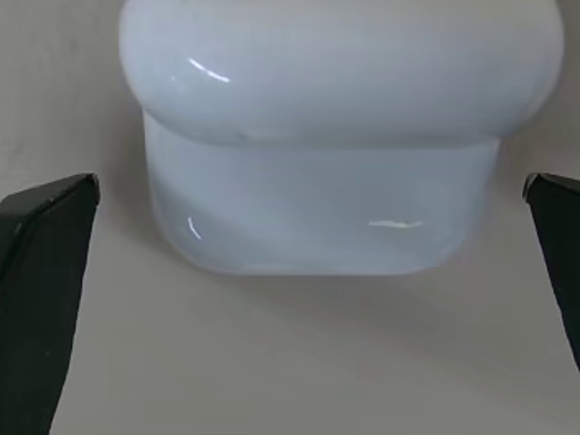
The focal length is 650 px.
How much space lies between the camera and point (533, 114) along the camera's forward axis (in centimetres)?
8.1

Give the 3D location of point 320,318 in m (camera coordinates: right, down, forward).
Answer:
(0.005, 0.018, 0.117)

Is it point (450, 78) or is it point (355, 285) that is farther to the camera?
point (355, 285)

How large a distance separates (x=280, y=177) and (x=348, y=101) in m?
0.02

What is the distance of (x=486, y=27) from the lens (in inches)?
2.84

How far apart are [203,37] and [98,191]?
0.124ft

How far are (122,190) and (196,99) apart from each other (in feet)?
0.13

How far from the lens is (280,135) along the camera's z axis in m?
0.07

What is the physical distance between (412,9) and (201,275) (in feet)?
0.19

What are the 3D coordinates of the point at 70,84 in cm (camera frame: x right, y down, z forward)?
(-3.4, -2.0, 9.6)

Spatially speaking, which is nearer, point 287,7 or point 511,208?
point 287,7

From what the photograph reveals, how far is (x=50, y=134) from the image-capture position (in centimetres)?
10.0

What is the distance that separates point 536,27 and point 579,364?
0.150 feet

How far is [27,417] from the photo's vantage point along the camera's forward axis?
0.07 metres

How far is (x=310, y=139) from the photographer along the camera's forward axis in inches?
2.98

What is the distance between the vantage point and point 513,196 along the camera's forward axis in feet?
0.34

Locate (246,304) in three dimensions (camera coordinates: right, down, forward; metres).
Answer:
(-0.008, 0.015, 0.113)

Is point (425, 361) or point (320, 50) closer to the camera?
point (320, 50)

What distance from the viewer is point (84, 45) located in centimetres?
9.3

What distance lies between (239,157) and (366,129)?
0.66 inches

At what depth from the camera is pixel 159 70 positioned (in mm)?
71
